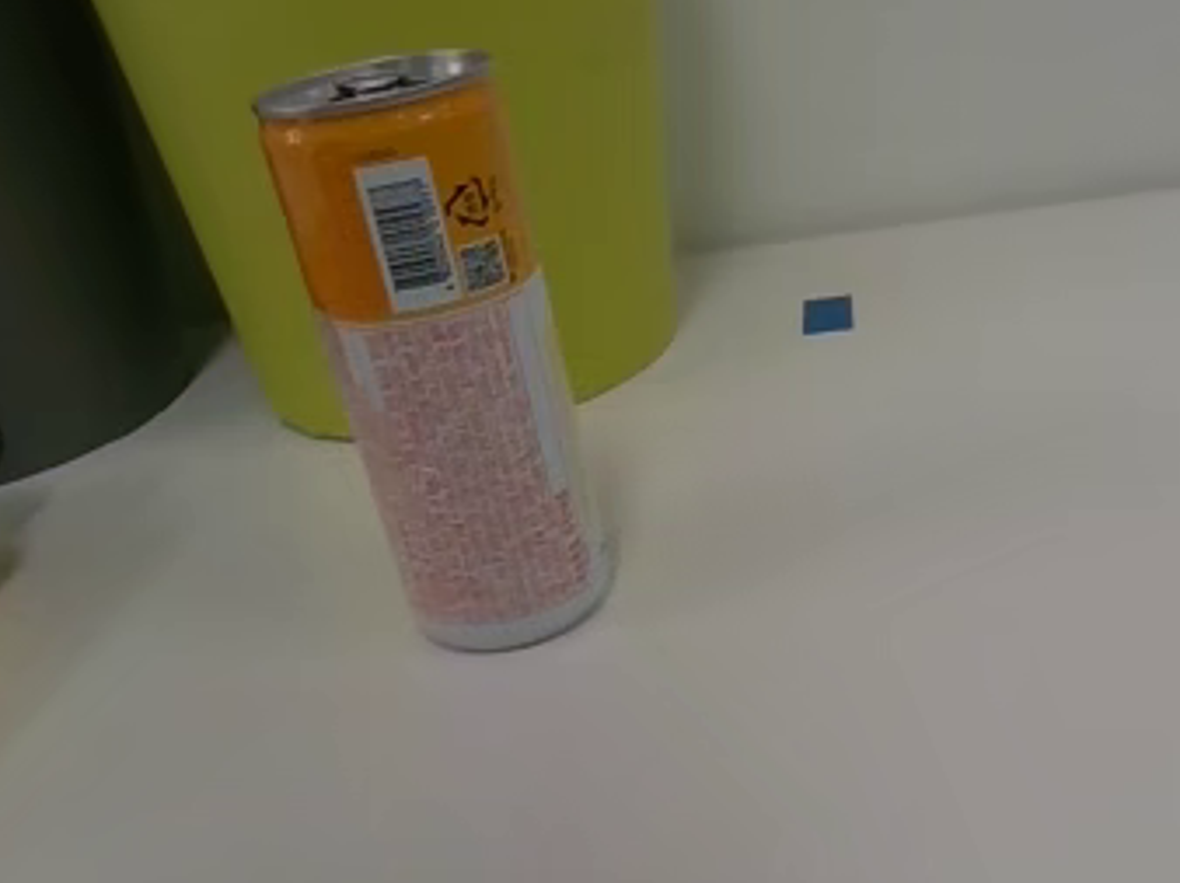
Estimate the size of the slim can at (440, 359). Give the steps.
Real size ≈ 13.7 cm
Opposite edges: (366, 65), (513, 643)
Size in the image = √((513 − 366)² + (643 − 65)²) = 596 px
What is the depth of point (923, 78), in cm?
57.9
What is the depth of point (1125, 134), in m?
0.594
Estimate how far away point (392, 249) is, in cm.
28.5
